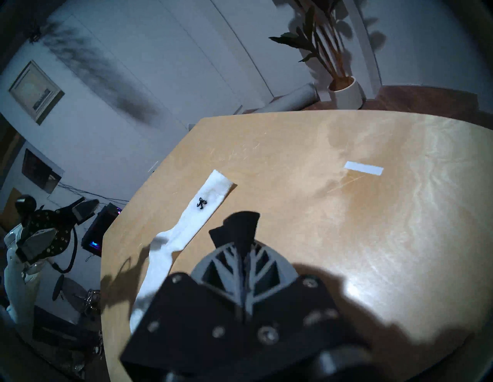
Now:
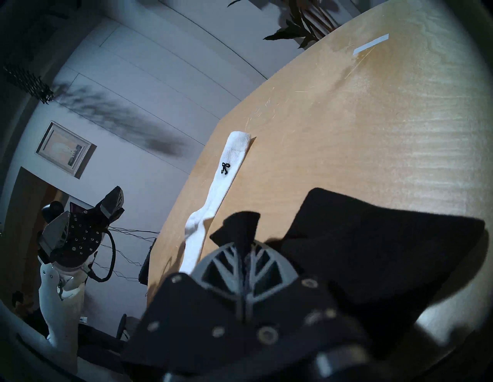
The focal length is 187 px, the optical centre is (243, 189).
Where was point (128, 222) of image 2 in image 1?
[79, 181]
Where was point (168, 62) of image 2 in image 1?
[164, 23]
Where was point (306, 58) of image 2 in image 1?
[303, 124]
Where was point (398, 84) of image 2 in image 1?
[362, 239]
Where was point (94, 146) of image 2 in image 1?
[62, 93]
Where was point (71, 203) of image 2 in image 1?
[26, 150]
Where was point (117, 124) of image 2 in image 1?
[91, 74]
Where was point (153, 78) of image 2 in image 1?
[143, 35]
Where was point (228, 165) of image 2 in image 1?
[205, 202]
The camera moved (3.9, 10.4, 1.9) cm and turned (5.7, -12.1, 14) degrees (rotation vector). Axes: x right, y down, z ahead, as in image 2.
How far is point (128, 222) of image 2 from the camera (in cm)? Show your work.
Same point in image 1: (79, 181)
Lens distortion: too large to triangulate
Estimated depth ≈ 195.3 cm
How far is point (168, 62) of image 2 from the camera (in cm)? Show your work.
Same point in image 1: (164, 23)
Lens distortion: too large to triangulate
Estimated depth ≈ 202.6 cm
